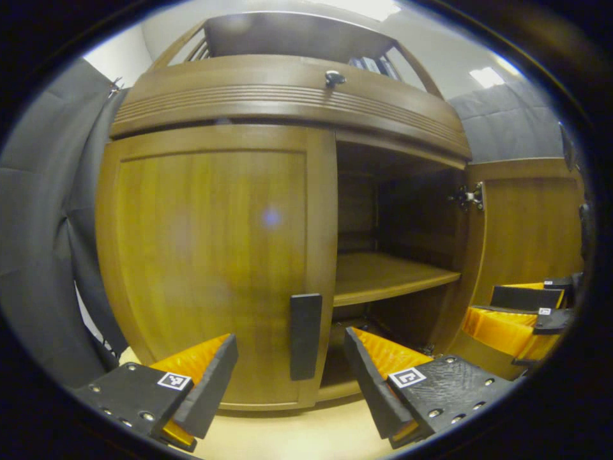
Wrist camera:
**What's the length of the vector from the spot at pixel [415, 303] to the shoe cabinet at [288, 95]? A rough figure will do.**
0.54 m

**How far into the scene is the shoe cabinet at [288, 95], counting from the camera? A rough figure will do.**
0.19 m

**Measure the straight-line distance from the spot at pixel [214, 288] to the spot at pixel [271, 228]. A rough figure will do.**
0.09 m

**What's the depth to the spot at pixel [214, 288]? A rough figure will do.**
0.18 m

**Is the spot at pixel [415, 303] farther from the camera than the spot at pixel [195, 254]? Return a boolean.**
true

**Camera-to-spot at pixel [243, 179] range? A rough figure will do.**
0.19 m

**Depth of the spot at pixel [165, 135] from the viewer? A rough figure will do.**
0.16 m

